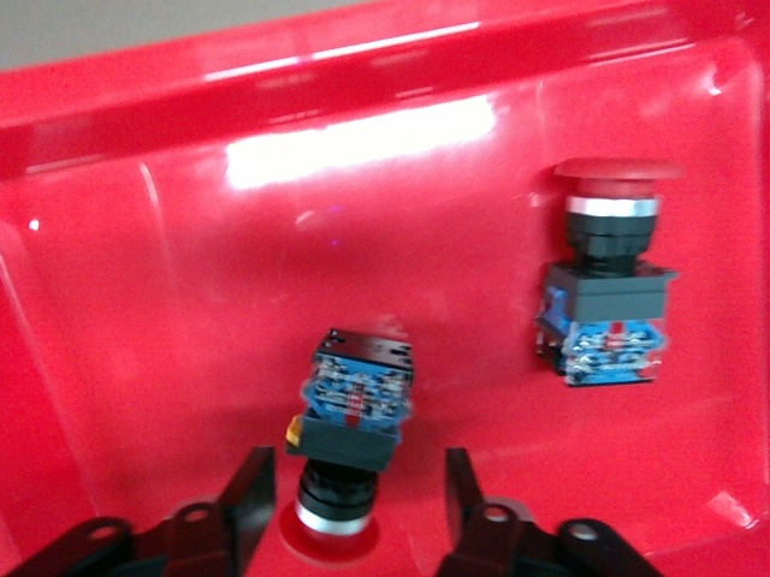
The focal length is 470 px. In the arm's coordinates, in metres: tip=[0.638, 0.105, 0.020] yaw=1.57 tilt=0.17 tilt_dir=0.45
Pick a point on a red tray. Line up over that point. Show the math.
Red tray: pixel (144, 266)
Where the gripper would land: (359, 469)
Offset right in the image ~ -0.075 m
Offset up in the image ~ 0.071 m
Image right, in the arm's axes = (cos(yaw), sin(yaw)) = (cos(1.57), sin(1.57)) = (0.001, 1.000)
Image up, in the arm's axes = (-sin(yaw), cos(yaw)) = (-1.000, 0.001)
Move = offset right * image right + offset up * image up = -0.075 * (0.001, 1.000) + 0.071 * (-1.000, 0.001) = (-0.071, -0.075) m
Goal = tip + move = (0.638, 0.105) + (-0.071, -0.075) = (0.567, 0.030) m
Distance to move = sqrt((-0.071)**2 + (-0.075)**2) = 0.103 m
Lined up already (within 0.02 m)? 0.103 >= 0.02, so no
